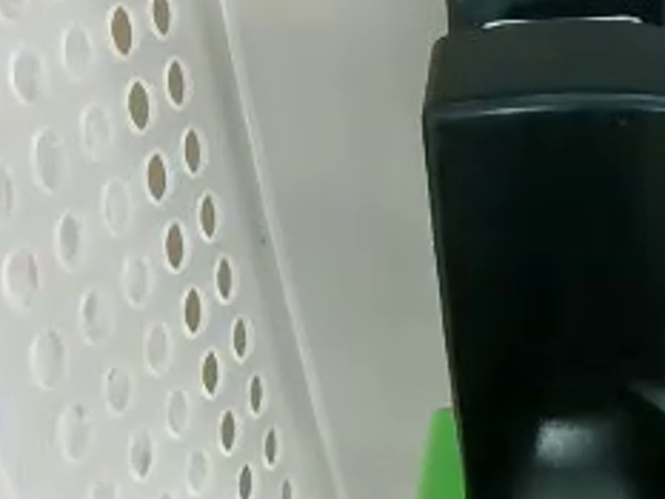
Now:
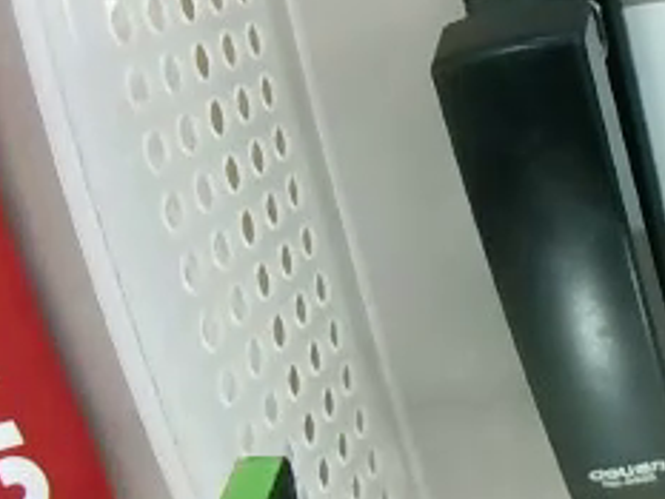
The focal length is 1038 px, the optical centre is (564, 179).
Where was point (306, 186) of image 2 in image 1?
[228, 205]
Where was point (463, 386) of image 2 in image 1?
[418, 456]
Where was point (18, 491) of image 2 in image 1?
out of view
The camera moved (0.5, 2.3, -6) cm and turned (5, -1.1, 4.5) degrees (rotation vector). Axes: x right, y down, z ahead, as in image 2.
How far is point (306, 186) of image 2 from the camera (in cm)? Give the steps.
Match in image 1: (228, 205)
Lens distortion: too large to triangulate
Depth by eye ≈ 23.6 cm
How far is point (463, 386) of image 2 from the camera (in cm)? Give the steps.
Match in image 1: (418, 456)
Lens distortion: too large to triangulate
Depth by eye ≈ 25.6 cm
